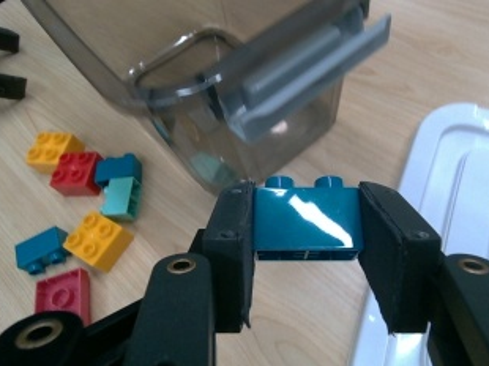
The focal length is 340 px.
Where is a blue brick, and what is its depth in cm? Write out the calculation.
Location: (38, 251)
Edge pixels: (35, 236), (49, 264)
Apparent span = sqrt((49 - 35)^2 + (264 - 236)^2) = 31 px
Physical span ≈ 2.3 cm
Distance from the camera = focal length * physical span / apparent span = 340 * 2.3 / 31 = 25.2 cm
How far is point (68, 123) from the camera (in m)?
0.32
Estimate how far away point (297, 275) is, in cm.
22.6
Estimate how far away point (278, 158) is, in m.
0.25
